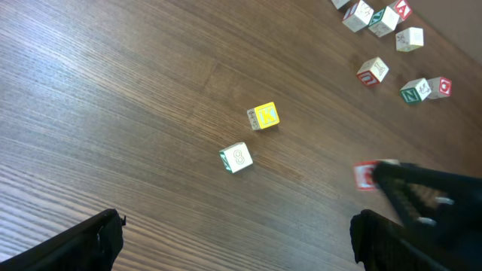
[request] Toward which side of the frame must the pale cube at pixel (358, 14) be moved to get to the yellow cube at pixel (263, 114)? Say left or right.
[reply] Left.
[request] Which sideways direction should the gripper take to line up with the baseball cube at pixel (372, 72)?
[reply] Right.
[request] On screen, must the pale cube at pixel (358, 14) move down or up to reach the baseball cube at pixel (372, 72)?
[reply] Down.
[request] The baseball cube at pixel (372, 72) remains still. In the picture, must the yellow cube at pixel (263, 114) travel down or up to get to it?
[reply] Up.
[request] Say the robot moves its gripper 7 in forward in the direction it's pointing. Would the fingertips end up past where they'd be level with the baseball cube at pixel (372, 72)?
[reply] No.
